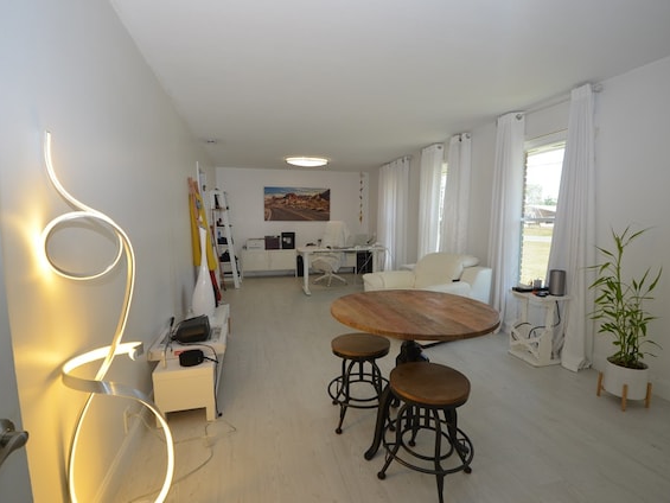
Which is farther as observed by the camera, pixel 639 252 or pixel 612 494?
pixel 639 252

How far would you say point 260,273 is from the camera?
704 centimetres

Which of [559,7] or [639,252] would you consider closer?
[559,7]

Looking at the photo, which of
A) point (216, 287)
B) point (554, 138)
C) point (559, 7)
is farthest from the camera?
point (216, 287)

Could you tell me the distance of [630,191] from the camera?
2.56 m

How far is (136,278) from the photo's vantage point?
1.79m

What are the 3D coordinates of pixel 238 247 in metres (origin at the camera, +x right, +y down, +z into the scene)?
(-2.17, -0.10, 6.91)

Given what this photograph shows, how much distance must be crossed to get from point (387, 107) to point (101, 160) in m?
2.61

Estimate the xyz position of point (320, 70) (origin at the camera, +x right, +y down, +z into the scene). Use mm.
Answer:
(-116, -1374, 2368)

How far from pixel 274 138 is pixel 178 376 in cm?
337

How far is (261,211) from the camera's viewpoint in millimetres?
7010

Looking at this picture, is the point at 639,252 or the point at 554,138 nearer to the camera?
the point at 639,252

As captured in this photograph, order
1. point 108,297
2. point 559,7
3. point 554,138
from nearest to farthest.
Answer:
1. point 108,297
2. point 559,7
3. point 554,138

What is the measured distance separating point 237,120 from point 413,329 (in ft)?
10.2

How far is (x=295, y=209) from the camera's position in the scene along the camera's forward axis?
722cm

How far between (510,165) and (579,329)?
5.64 ft

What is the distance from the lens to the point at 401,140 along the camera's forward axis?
15.0 ft

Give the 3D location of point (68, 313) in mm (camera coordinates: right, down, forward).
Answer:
(-1003, 233, 1125)

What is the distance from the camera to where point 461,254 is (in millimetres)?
3980

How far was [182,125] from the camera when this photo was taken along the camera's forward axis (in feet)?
11.1

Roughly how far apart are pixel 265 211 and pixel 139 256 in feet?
17.3

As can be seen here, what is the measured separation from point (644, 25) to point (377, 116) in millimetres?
2063

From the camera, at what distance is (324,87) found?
2.67 m
